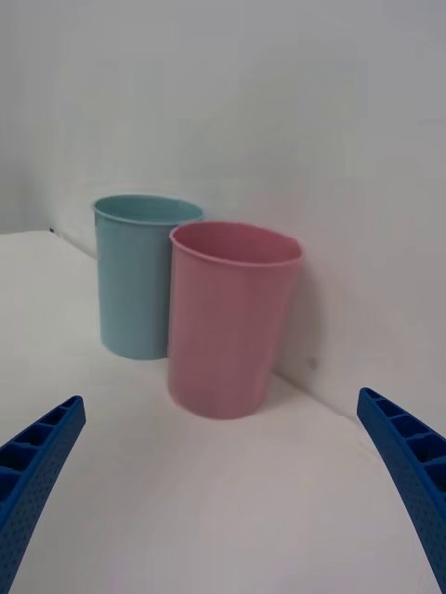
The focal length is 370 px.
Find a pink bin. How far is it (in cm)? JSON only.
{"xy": [229, 302], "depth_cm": 40.4}
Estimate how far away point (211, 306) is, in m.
0.41
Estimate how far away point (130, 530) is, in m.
0.33
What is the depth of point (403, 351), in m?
0.44
